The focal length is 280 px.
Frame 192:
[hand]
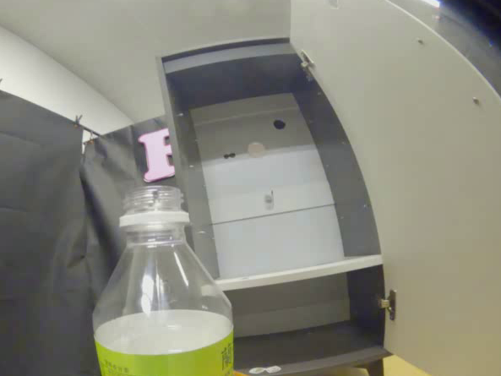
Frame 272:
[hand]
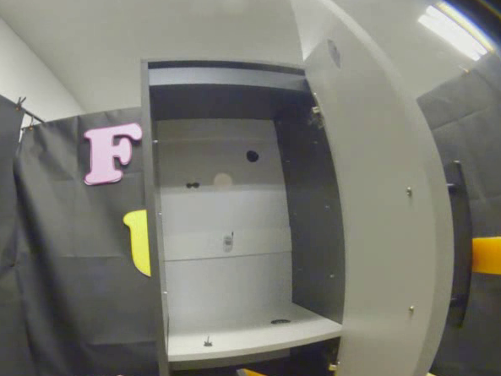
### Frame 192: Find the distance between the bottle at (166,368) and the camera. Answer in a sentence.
It's 7.0 cm away.

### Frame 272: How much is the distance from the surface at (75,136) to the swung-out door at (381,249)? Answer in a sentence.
I'd say 130.8 cm.

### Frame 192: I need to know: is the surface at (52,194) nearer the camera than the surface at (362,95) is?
nope

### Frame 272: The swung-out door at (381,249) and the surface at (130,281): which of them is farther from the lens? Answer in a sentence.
My answer is the surface at (130,281).

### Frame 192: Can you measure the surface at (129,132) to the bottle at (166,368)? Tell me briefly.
Close to 157.3 cm.

